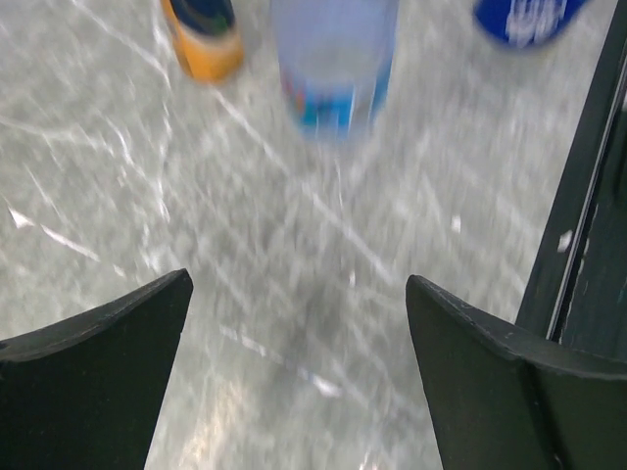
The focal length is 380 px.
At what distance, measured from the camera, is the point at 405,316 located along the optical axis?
31.0 cm

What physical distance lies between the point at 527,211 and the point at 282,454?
291 millimetres

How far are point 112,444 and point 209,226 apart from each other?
252 millimetres

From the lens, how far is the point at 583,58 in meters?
0.409

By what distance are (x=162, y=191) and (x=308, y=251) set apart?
0.471ft

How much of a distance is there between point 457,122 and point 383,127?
7.4 centimetres

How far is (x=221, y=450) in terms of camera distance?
0.275 meters

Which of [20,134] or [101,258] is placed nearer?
[101,258]

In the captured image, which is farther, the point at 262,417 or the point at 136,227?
the point at 136,227

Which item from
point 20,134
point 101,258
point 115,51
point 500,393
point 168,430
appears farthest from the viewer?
point 115,51

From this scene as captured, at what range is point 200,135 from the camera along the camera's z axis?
36.7 cm

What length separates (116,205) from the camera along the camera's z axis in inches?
13.40

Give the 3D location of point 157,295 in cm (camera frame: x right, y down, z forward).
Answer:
(-4.9, 1.8, 12.1)

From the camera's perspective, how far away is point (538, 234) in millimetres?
338

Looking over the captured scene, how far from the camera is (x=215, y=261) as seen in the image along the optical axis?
32.4 cm

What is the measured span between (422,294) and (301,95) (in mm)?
112

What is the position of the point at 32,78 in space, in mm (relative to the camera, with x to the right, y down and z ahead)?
(-286, -163, 388)

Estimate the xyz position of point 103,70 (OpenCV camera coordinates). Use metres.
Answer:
(-0.217, -0.173, 0.393)

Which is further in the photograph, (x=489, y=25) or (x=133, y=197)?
(x=489, y=25)

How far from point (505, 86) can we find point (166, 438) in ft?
1.463

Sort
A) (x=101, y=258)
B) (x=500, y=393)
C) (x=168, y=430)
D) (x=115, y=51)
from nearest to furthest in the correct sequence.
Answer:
(x=500, y=393)
(x=168, y=430)
(x=101, y=258)
(x=115, y=51)

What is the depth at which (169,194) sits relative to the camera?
0.345 m

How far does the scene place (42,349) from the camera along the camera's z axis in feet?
0.246
